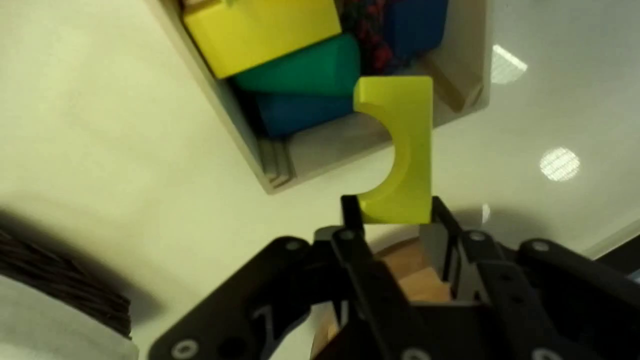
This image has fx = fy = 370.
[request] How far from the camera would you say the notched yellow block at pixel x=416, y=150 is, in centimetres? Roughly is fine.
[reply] Roughly 15 cm from the viewpoint.
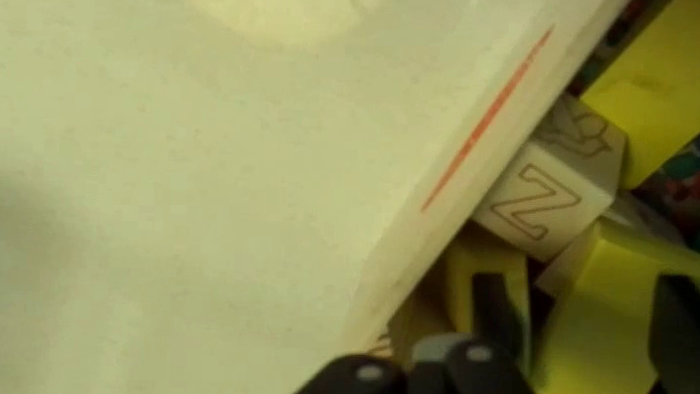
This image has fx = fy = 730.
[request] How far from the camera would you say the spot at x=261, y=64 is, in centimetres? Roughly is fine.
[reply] Roughly 21 cm from the viewpoint.
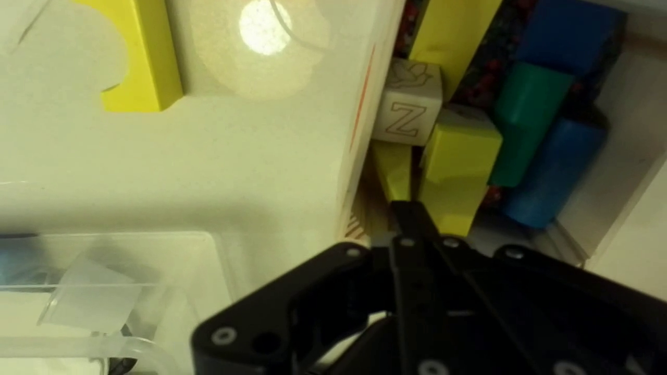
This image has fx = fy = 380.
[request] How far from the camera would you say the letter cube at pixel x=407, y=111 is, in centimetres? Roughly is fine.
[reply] Roughly 17 cm from the viewpoint.
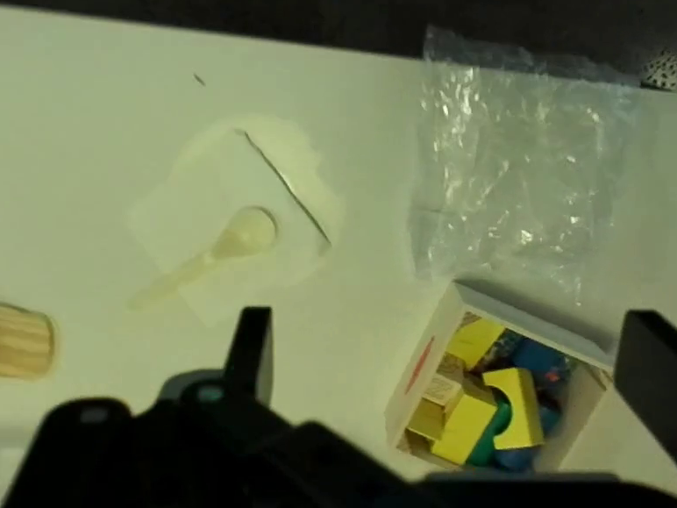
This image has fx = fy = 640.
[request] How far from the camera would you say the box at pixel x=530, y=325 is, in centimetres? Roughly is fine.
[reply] Roughly 49 cm from the viewpoint.
